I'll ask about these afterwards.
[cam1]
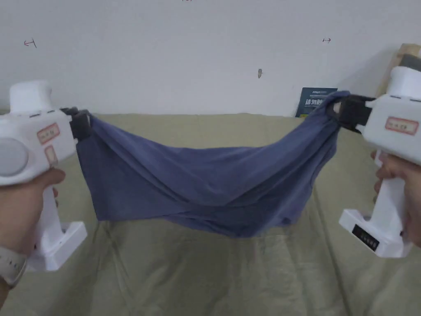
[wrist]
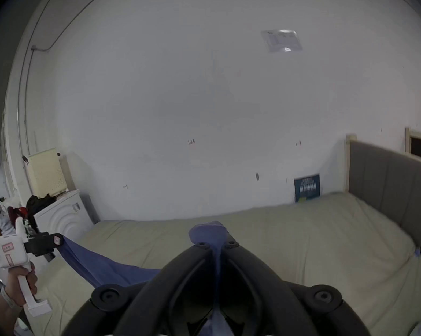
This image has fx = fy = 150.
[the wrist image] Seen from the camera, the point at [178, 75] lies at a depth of 32 inches.
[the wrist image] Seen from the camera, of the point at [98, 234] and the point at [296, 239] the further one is the point at [98, 234].
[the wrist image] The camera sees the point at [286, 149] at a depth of 31 inches.
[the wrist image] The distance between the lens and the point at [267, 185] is 34 inches.
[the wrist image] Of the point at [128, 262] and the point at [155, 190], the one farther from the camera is the point at [155, 190].
